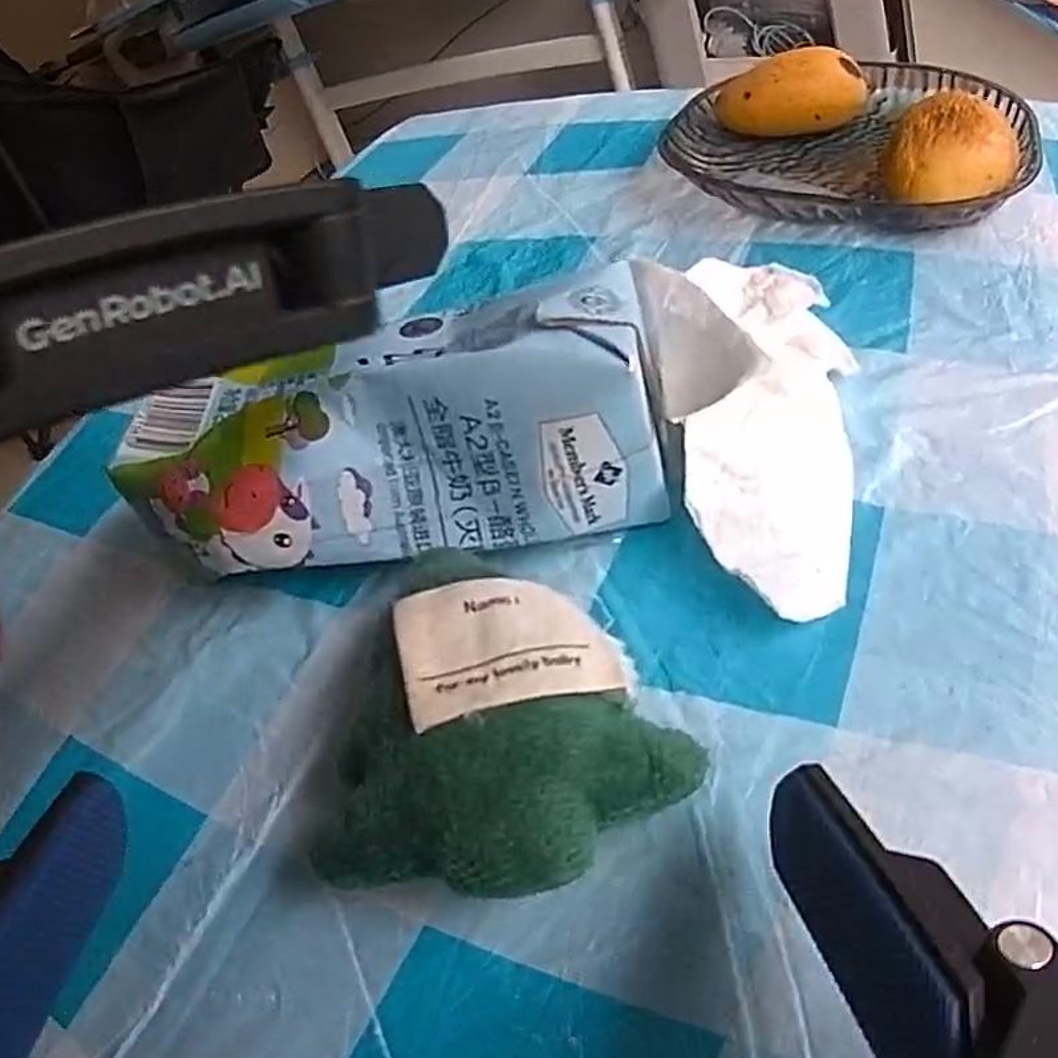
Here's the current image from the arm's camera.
A hand sweeping in sideways from the right side of the frame would come level with which one first, the white tissue at (769, 465) or the green plush at (497, 801)?
a: the white tissue b: the green plush
Answer: a: the white tissue
Suppose the white label at (482, 645) leans over sideways onto the white tissue at (769, 465). Which side of the white label at (482, 645) should be propped, right or left, camera's view?
a: right b: left
Answer: a: right
If this picture were rotated 90 degrees clockwise, which of the white tissue at (769, 465) or the white label at (482, 645) would be further left?
a: the white tissue b: the white label
Answer: b: the white label
